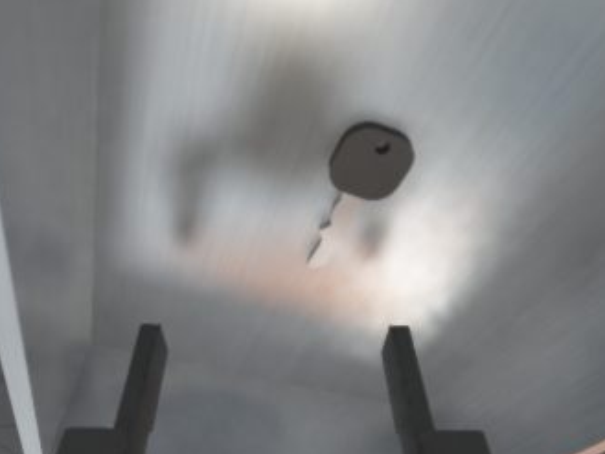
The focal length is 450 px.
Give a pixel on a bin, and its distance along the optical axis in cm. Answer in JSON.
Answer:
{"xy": [447, 11], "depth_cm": 10.8}

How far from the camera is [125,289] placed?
16.4 cm

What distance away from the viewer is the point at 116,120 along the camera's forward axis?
0.121 meters

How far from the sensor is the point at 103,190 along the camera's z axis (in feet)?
0.444

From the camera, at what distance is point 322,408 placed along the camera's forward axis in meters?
0.204

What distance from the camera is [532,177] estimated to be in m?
0.135

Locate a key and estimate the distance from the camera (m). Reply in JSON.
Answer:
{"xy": [361, 177], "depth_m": 0.129}

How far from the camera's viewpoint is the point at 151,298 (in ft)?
0.550

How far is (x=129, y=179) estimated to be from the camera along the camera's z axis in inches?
5.24
